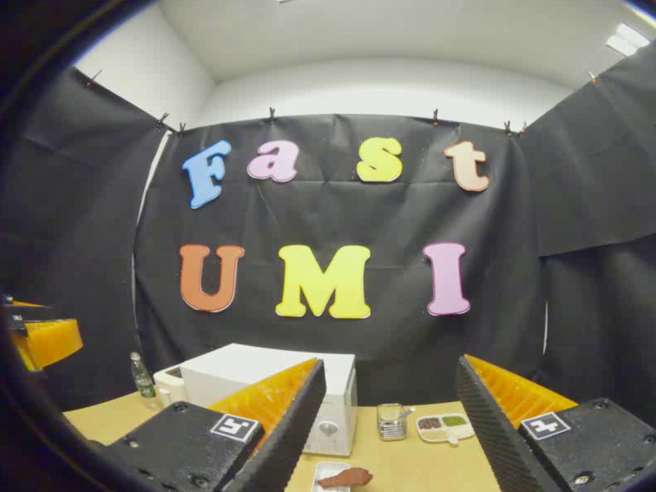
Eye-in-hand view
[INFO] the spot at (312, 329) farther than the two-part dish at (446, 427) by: 435 millimetres
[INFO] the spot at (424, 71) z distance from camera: 1507 millimetres
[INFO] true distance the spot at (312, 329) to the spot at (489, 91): 2106 millimetres
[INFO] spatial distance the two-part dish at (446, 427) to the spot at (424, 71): 2391 millimetres
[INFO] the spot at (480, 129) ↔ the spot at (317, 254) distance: 1037 millimetres
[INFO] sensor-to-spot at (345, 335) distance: 930 millimetres
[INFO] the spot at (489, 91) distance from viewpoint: 1345 millimetres
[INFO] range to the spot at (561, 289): 670 millimetres
